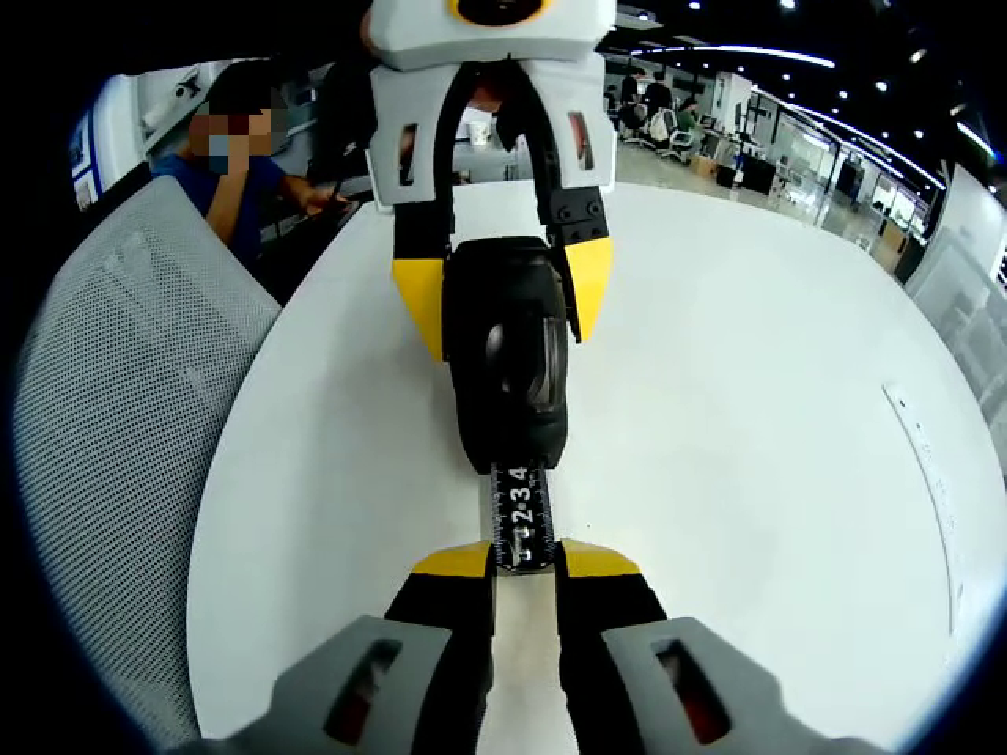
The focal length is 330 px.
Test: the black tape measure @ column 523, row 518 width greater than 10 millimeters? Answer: yep
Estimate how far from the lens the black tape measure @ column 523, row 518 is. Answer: roughly 12.2 centimeters
